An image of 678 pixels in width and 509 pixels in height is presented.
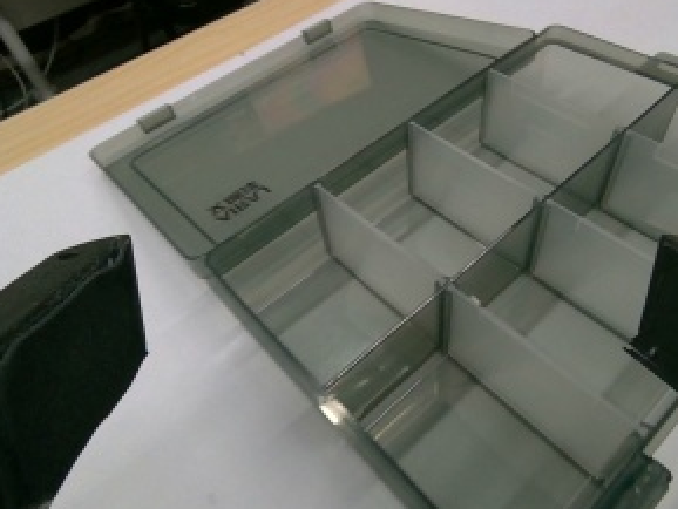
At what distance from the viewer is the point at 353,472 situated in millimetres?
162

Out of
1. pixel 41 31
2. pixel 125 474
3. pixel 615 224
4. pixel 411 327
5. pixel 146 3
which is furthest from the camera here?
pixel 41 31

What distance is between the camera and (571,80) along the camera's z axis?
234 mm

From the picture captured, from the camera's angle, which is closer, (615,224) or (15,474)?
(15,474)

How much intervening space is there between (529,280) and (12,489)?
176 millimetres

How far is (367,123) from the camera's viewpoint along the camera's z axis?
0.270 m

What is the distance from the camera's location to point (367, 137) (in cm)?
26.3

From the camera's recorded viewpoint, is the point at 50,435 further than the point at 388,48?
No

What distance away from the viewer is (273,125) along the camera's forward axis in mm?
279

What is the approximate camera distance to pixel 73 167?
0.935 ft

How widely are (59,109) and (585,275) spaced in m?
0.359

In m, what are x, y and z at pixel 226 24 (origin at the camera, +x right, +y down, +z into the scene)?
(-0.091, -0.187, 0.414)

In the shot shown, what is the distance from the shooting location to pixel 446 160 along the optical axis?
0.197 meters

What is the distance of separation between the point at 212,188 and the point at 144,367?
0.092 m

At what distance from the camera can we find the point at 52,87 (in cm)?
158.9

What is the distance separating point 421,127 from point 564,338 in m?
0.096

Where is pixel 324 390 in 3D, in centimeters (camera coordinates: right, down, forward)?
(-0.4, 3.6, 13.7)
